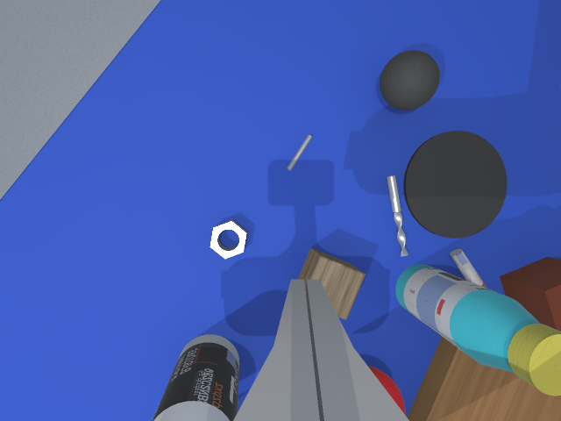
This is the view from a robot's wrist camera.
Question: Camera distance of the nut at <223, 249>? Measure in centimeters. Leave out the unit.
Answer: 26

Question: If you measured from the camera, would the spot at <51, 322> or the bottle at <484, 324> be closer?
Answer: bottle at <484, 324>

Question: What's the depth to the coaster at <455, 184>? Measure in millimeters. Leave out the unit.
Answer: 282

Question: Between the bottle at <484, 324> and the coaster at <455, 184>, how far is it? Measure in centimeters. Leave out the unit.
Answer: 13

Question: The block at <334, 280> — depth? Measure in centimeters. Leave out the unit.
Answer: 24

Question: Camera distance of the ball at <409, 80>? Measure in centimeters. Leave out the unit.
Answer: 24

